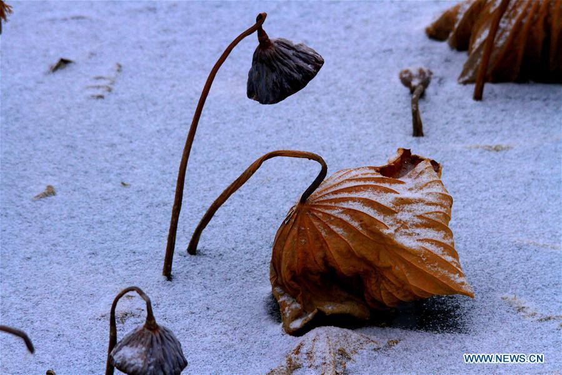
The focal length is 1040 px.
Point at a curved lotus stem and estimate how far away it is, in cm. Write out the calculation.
Location: (190, 144)
Endpoints: (162, 273), (263, 12)
Size in pixels = √((263 - 162)² + (273 - 12)²) = 280 px
Real size ≈ 33.8 cm
Depth = focal length × real size / size in pixels = 1040 × 33.8 / 280 = 125.5 cm
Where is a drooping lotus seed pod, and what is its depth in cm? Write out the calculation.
Location: (280, 69)
Endpoints: (247, 91), (313, 49)
Size in pixels = √((313 - 247)² + (91 - 49)²) = 78 px
Real size ≈ 8.8 cm
Depth = focal length × real size / size in pixels = 1040 × 8.8 / 78 = 117.3 cm
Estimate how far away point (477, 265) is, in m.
1.314
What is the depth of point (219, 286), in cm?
129.1
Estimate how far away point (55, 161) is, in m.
1.545
